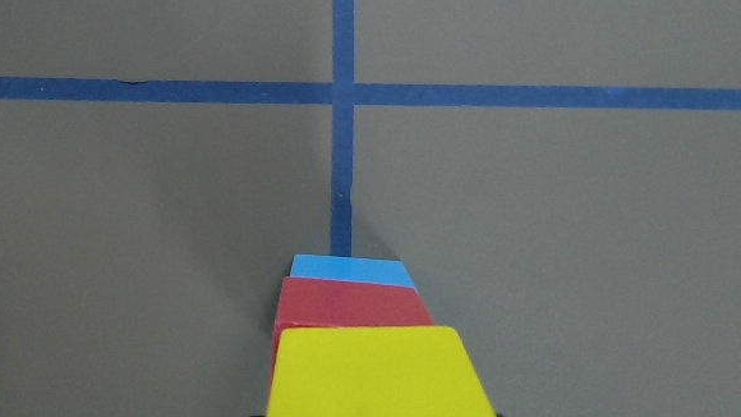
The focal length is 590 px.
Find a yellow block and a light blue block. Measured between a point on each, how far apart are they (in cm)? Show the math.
Yellow block: at (372, 377), depth ≈ 14.9 cm
Light blue block: at (353, 269), depth ≈ 25.3 cm
Offset across the image ≈ 0.2 cm
Depth offset = 25.3 - 14.9 = 10.4 cm
Total distance = √(offset across the image² + depth offset²) = √(0.2² + 10.4²) = 10.4 cm
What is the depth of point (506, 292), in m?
0.28
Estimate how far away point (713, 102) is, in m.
0.28
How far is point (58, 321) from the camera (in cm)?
27.4
